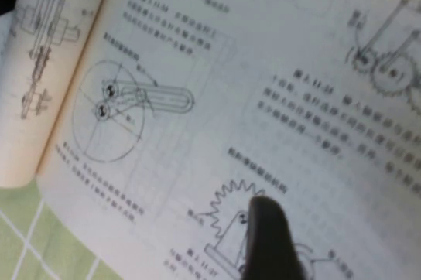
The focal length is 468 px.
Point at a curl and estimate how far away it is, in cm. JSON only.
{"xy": [18, 110], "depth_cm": 20.3}
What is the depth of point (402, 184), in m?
0.138
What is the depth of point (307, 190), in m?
0.155
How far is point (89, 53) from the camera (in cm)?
20.4
